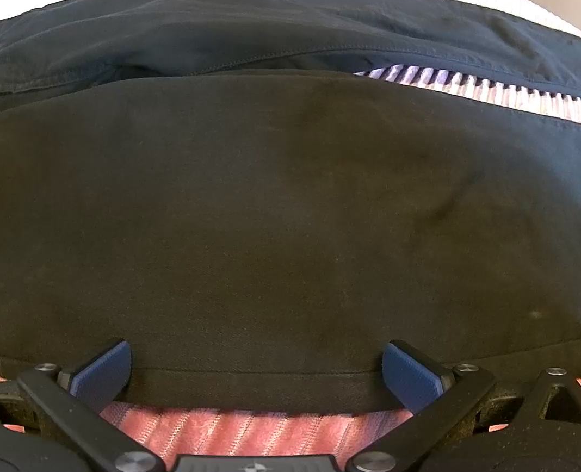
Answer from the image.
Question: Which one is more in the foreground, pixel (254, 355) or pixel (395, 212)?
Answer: pixel (254, 355)

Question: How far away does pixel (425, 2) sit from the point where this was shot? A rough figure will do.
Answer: 0.41 metres

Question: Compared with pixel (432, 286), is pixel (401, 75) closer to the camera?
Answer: nope

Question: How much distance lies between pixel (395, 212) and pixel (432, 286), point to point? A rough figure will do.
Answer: 0.04 metres

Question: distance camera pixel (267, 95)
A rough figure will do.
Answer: 0.24 metres

